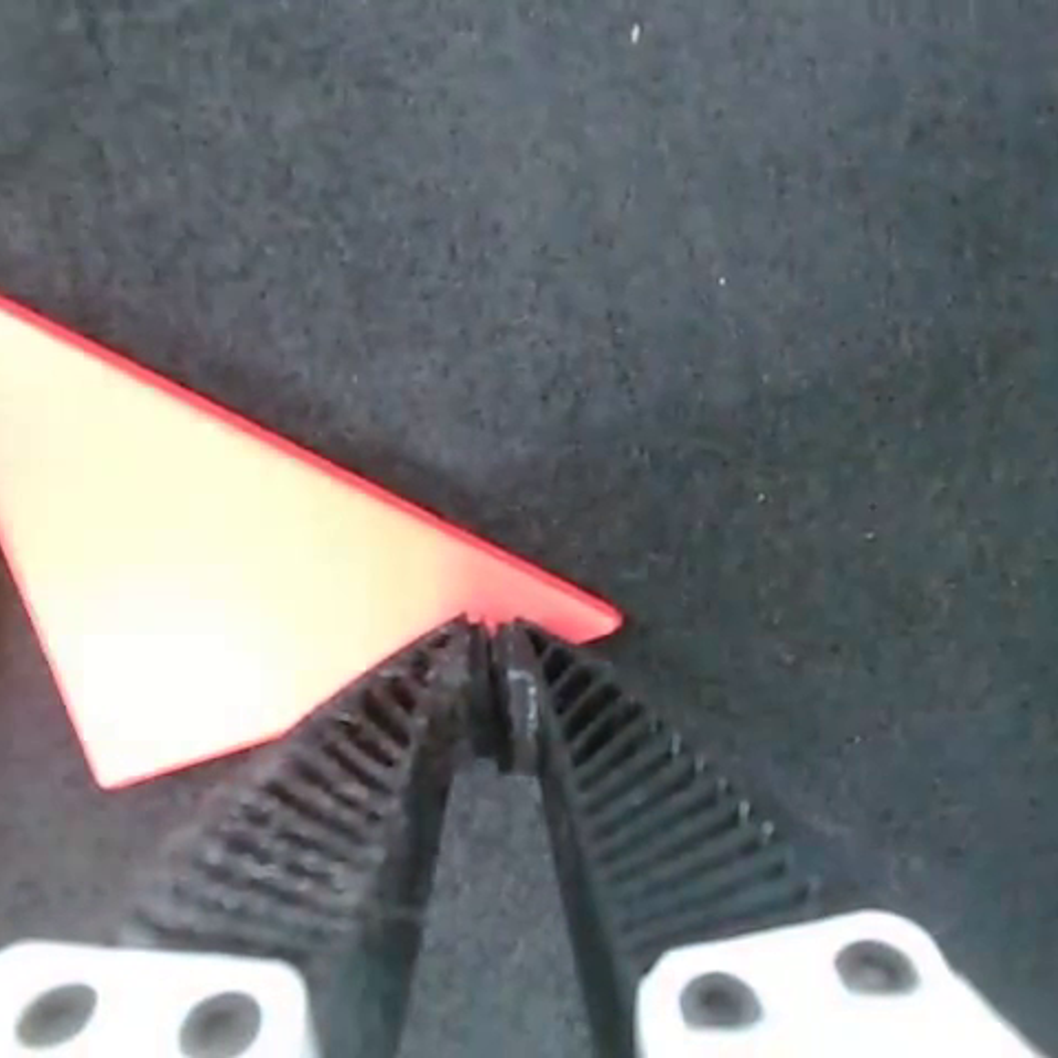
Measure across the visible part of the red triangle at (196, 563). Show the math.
Actual size ≈ 4.9 cm
Opposite edges: (93, 769), (264, 431)
Size in the image = √((264 − 93)² + (769 − 431)²) = 379 px
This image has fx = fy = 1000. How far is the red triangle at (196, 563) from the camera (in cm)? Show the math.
Depth = focal length × actual size / size in the image = 1000 × 4.9 / 379 = 12.9 cm
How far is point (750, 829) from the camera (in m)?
0.091
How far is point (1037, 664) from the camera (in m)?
0.133
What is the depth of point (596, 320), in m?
0.126
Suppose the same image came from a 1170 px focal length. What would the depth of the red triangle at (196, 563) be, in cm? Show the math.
Depth = focal length × actual size / size in the image = 1170 × 4.9 / 379 = 15.1 cm
